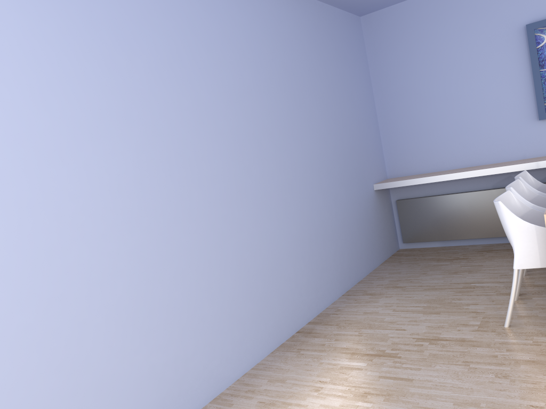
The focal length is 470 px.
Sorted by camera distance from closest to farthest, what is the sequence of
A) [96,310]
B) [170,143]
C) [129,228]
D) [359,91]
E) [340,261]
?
[96,310] → [129,228] → [170,143] → [340,261] → [359,91]

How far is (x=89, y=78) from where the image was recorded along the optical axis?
7.51 ft

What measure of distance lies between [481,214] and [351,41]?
89.8 inches

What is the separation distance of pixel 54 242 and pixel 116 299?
0.42m

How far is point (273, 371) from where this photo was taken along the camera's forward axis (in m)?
2.96

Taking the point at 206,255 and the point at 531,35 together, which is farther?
the point at 531,35

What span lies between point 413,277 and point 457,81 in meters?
2.11

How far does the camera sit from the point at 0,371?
1814mm

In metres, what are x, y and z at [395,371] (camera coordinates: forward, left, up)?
(2.66, -0.69, -0.94)

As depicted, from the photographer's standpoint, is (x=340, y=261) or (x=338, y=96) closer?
(x=340, y=261)

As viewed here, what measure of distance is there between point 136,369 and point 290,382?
921mm

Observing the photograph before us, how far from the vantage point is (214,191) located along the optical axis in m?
2.95

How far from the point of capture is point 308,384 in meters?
2.70

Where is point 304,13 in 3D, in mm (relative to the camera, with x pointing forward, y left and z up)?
(4215, -283, 1704)

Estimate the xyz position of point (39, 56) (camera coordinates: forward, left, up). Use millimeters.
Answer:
(2086, 1032, 655)

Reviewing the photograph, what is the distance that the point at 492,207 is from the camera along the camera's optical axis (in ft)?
15.9

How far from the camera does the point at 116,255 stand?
2305 mm

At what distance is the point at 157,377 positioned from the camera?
2429 millimetres

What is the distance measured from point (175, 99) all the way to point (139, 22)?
0.45 m

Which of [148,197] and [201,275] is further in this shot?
[201,275]

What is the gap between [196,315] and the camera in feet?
8.88

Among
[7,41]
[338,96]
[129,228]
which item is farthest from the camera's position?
[338,96]

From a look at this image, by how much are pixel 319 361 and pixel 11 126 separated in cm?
216
